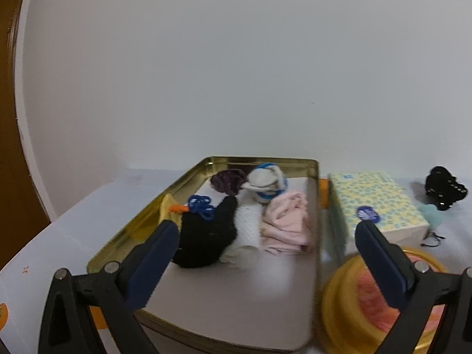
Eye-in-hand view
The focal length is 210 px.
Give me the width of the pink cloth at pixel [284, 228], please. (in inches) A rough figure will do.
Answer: About 2 inches.
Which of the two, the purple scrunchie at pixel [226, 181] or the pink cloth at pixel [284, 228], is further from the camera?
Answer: The purple scrunchie.
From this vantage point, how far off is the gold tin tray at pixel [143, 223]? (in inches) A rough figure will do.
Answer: About 8 inches.
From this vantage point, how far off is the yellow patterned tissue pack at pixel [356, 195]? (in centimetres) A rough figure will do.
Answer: About 22 centimetres.
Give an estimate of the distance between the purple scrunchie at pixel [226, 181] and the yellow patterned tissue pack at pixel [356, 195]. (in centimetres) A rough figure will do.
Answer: About 18 centimetres.
